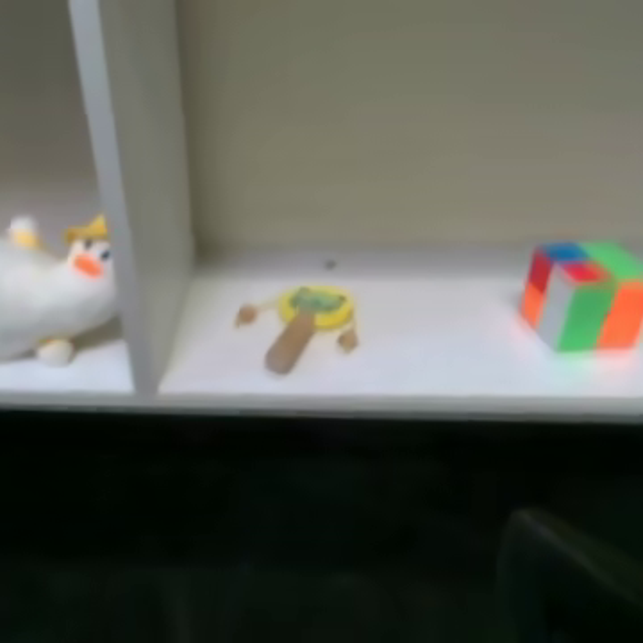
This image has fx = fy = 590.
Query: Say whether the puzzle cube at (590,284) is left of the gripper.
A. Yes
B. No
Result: B
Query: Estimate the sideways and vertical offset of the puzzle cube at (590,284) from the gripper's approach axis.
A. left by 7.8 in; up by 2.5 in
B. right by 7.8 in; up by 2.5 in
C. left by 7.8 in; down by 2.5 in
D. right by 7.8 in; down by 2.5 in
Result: D
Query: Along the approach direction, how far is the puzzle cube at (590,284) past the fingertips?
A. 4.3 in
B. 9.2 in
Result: B
